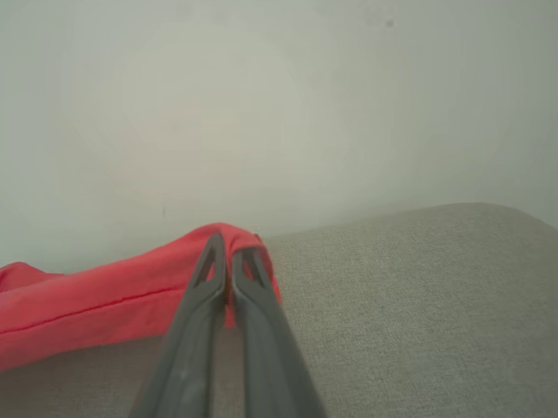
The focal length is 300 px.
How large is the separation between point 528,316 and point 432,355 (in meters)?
0.090

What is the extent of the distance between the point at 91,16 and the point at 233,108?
229mm

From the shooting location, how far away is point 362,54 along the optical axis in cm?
45.4

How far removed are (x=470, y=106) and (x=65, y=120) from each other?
0.631m

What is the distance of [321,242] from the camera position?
38.0 centimetres

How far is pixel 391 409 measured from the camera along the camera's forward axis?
7.70 inches

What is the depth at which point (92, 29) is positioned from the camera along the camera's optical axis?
0.405m

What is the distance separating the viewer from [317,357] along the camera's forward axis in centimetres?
23.4

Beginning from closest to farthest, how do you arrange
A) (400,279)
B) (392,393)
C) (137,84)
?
(392,393)
(400,279)
(137,84)

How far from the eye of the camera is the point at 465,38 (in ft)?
1.488

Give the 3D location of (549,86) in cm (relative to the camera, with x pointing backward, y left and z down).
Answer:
(-49.0, -40.0, -18.1)

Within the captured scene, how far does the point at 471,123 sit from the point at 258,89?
1.096 ft

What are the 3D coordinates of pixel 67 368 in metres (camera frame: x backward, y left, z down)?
(-0.249, 0.200, 0.152)

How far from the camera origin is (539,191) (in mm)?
568

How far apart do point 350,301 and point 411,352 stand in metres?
0.066

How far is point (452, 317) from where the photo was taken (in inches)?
9.99

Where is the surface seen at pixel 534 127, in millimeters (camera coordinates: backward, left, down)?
(-517, -400, -127)

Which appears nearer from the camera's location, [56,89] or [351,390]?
[351,390]

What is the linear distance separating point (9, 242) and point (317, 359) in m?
0.655

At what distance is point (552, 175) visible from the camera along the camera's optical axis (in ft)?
1.829

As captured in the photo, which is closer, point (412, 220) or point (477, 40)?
point (412, 220)

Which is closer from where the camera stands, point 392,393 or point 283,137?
point 392,393

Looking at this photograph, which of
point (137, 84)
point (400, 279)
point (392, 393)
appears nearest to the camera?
point (392, 393)
